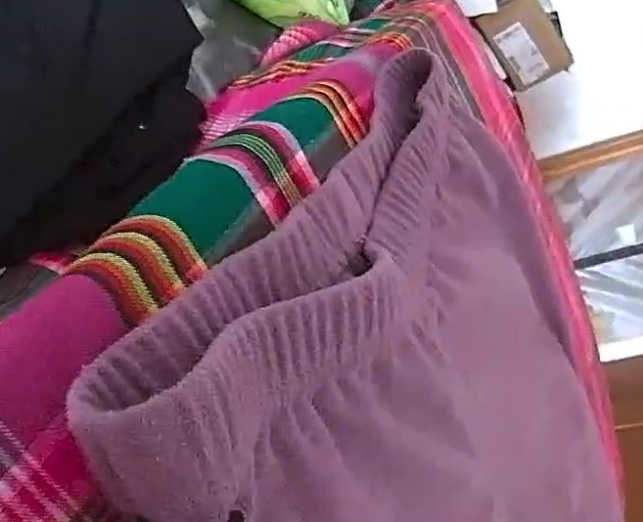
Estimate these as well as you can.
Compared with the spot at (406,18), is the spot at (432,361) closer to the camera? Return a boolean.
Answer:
true
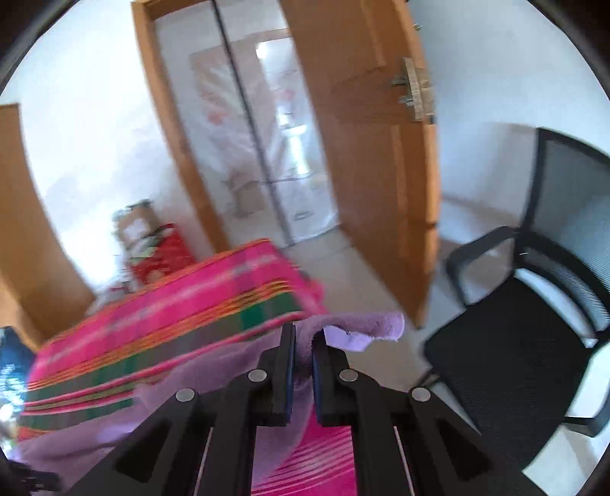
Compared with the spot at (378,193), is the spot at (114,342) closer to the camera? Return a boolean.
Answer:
true
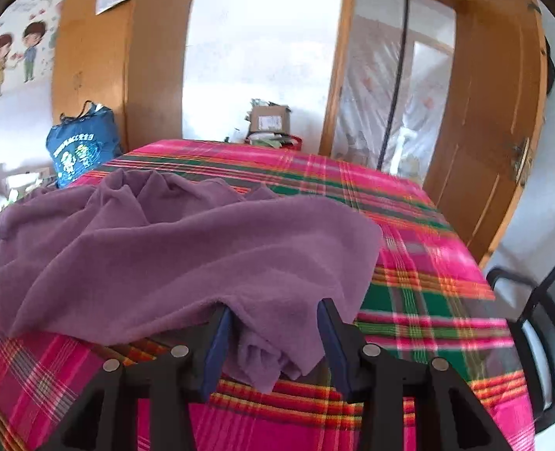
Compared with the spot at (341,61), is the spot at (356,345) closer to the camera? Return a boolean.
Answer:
true
